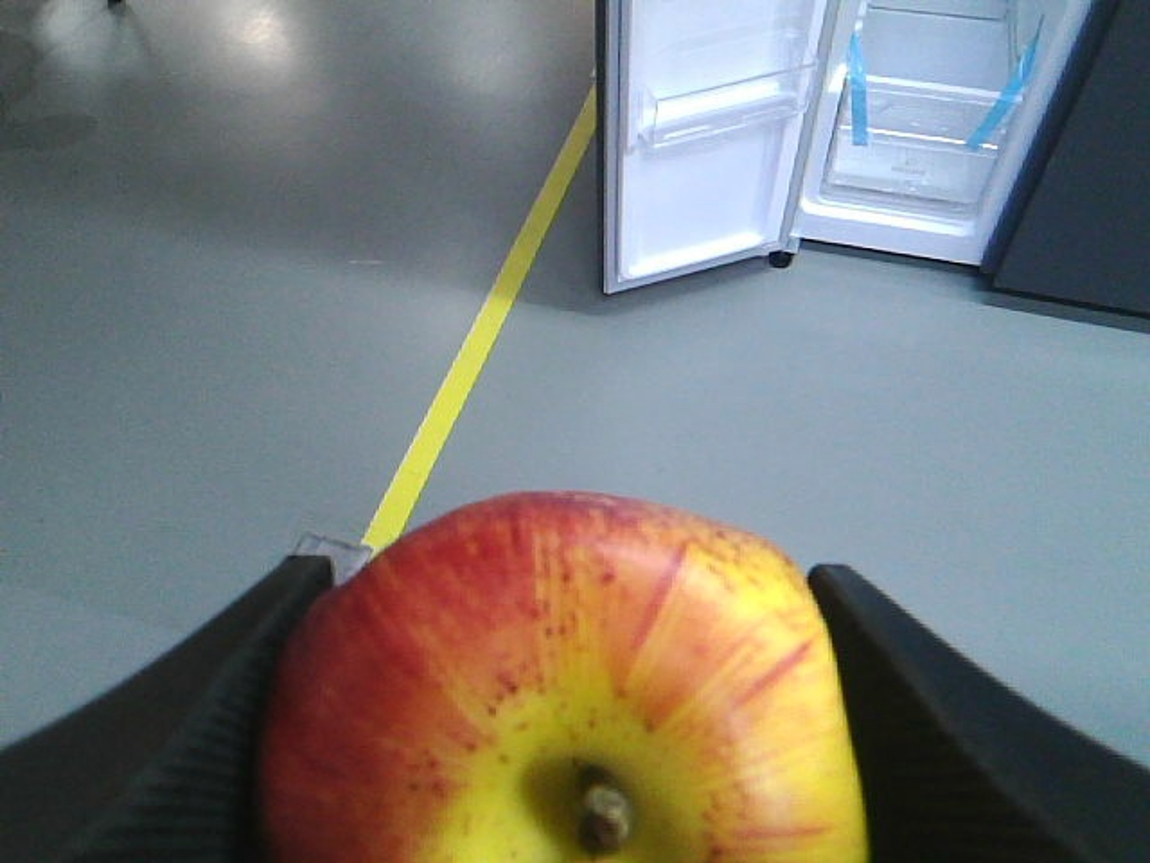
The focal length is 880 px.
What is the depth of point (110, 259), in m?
1.885
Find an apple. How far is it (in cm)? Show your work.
Position in the image: (565, 675)
Opposite edges: (277, 677), (836, 677)
Size in the image = 836 - 277 = 559 px
Physical size ≈ 6.1 cm
Distance from the camera = focal length × physical size / size in the image = 880 × 6.1 / 559 = 9.6 cm
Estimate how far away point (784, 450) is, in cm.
149.0
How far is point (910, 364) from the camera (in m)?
1.602
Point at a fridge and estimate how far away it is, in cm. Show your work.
Position in the image: (768, 124)
Opposite edges: (601, 146), (1035, 146)
Size in the image = 1035 - 601 = 434 px
Physical size ≈ 75.1 cm
Distance from the camera = focal length × physical size / size in the image = 880 × 75.1 / 434 = 152.3 cm
